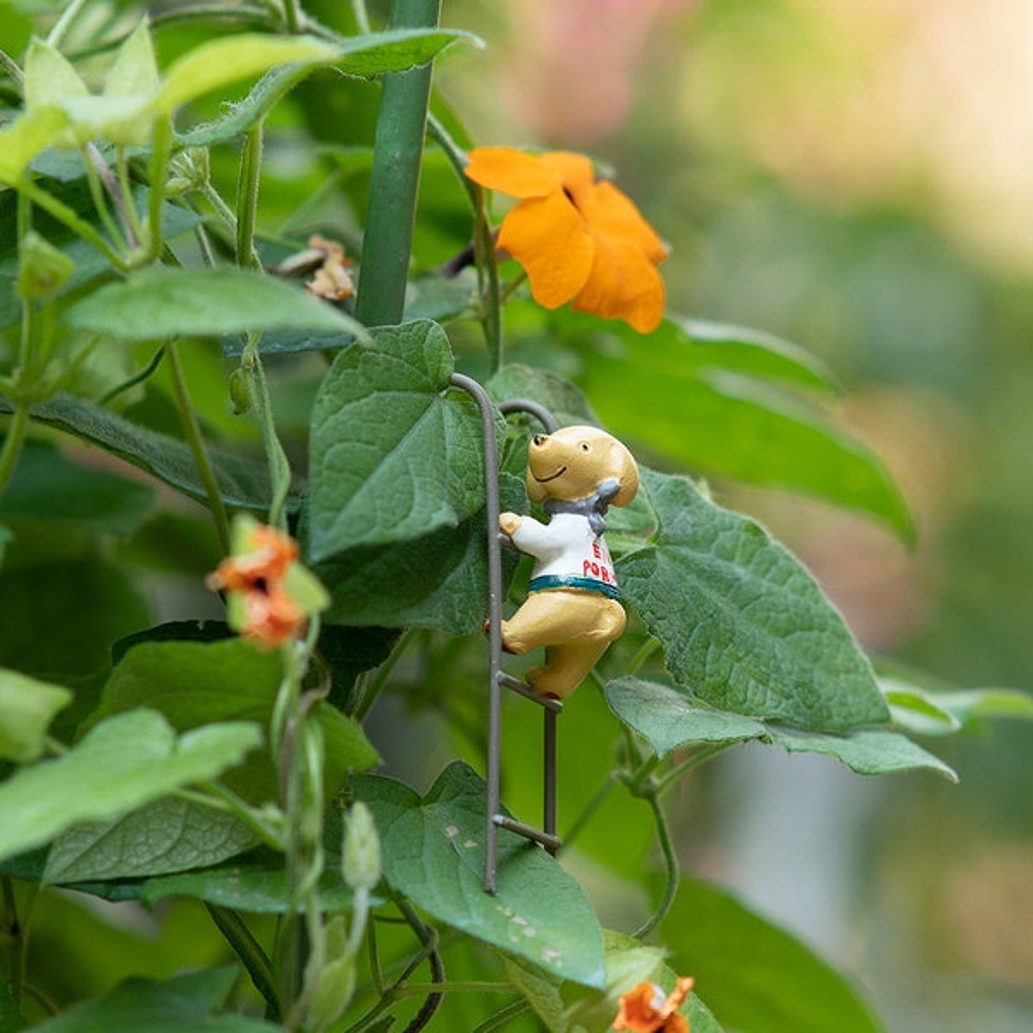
Between the surface at 166,841 and the orange flower petal at 550,247, the lens is nearest to the surface at 166,841.
The 3D distance between the large green leaf at 710,723 and the metal ladder at 493,653 comes to 41 mm.
From the lens, the miniature dog figurine at 569,555 is about 329 mm away.
Going straight from the miniature dog figurine at 569,555 to the orange flower at 575,235 covers 66 mm.
Judging by eye, the large green leaf at 710,723 is 338 mm from the camera.
Relative to the surface at 322,479, the orange flower at 575,235 is further back by 64 mm.
The estimated depth of the metal ladder at 493,653 from the camera is 320 mm.
Measured point to point, the surface at 322,479 and the orange flower petal at 550,247 are 82 mm apart.
